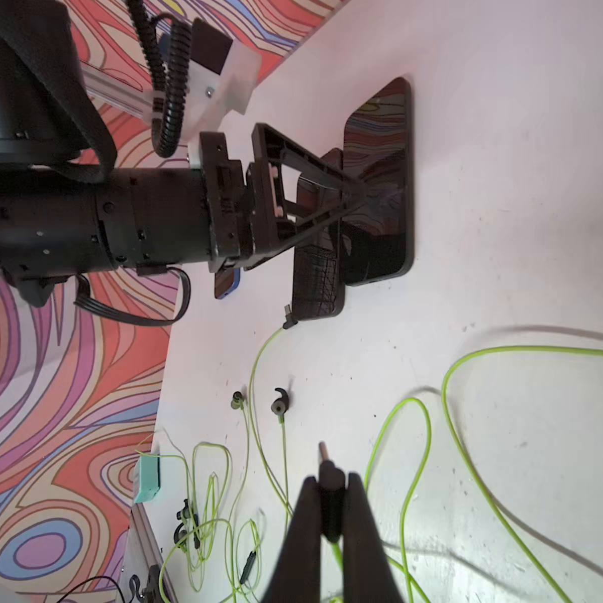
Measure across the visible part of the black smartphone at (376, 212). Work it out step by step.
True size ~ 15.6 cm
Opposite edges: (376, 93), (376, 280)
Size in pixels = 280 - 93 = 187 px
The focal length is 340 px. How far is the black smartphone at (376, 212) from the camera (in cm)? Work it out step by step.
Depth = focal length * true size / size in pixels = 340 * 15.6 / 187 = 28.4 cm
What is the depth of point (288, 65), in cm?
45.0
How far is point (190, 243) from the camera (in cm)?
21.1
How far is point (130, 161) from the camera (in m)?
0.680
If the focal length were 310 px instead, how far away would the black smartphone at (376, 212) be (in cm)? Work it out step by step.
Depth = focal length * true size / size in pixels = 310 * 15.6 / 187 = 25.9 cm
